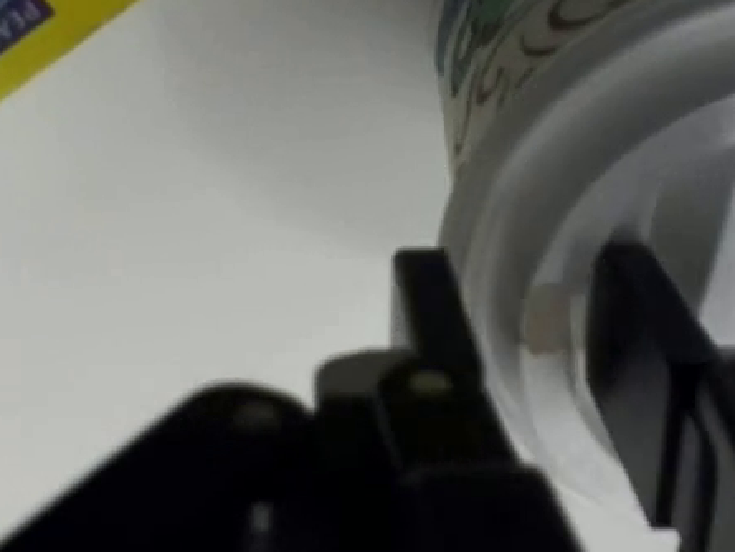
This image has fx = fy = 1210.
Of the pair the spot at (618, 5) and the spot at (395, 182), the one farther out is the spot at (395, 182).
Looking through the camera, the spot at (134, 116) is about 264 mm away.
The spot at (478, 179) appears at a camera distance of 168 mm.
The image puts the spot at (413, 66) at a depth of 274 mm.
Seen from the camera, the spot at (232, 288) lies further off than the spot at (613, 425) by about 135 mm.
The spot at (134, 116) and the spot at (613, 425) sit about 146 mm from each other.
